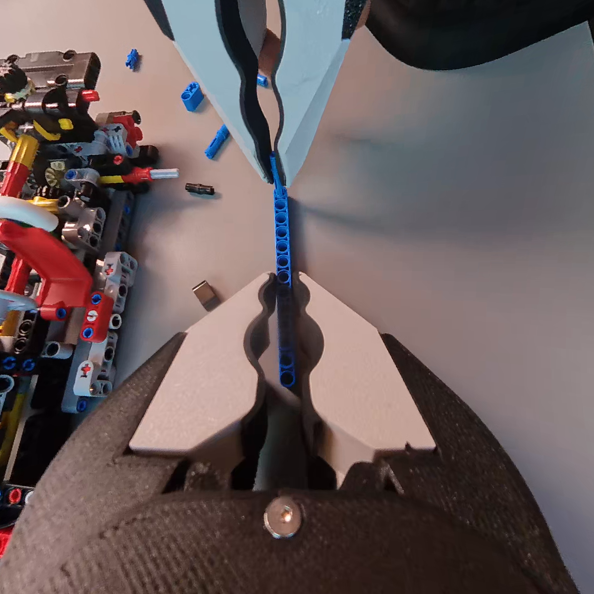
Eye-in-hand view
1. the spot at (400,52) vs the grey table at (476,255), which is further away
spot at (400,52)
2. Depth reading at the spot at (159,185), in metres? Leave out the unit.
0.184
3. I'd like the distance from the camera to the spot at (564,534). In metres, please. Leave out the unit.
0.115
